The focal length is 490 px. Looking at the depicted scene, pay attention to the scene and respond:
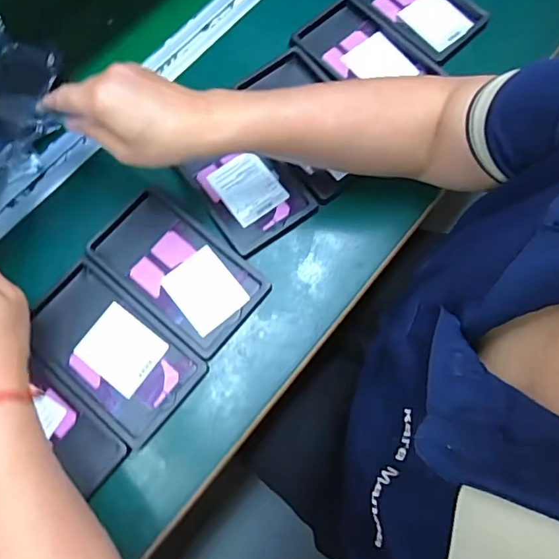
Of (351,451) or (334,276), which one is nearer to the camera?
(351,451)

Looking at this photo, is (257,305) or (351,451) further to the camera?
(257,305)

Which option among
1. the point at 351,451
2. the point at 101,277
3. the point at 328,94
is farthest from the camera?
the point at 101,277

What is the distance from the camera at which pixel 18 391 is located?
33.5cm

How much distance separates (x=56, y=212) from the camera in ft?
1.600

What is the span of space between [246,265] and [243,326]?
0.187 ft

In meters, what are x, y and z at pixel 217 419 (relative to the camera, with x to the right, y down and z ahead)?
(-0.056, 0.122, 0.436)

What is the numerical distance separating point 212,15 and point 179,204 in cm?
24.3

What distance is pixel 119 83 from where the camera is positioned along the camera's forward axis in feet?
1.114

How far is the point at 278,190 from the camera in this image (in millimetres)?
490

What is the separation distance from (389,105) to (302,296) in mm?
183

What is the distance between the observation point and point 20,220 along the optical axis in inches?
18.65

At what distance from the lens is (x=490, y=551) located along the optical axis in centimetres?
17.5

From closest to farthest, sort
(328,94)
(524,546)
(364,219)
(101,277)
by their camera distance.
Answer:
1. (524,546)
2. (328,94)
3. (101,277)
4. (364,219)

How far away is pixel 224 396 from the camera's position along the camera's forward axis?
439 mm

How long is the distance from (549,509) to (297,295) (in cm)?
30.9

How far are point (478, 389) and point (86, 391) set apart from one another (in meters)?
0.329

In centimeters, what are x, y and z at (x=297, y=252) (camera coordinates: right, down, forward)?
(1.7, -2.7, 47.8)

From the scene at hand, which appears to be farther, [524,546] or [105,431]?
[105,431]

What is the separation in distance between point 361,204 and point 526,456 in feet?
1.095

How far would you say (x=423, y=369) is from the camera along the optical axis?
282mm

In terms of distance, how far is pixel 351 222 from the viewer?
0.496m

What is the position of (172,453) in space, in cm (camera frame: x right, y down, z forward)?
(-9.3, 14.9, 42.6)
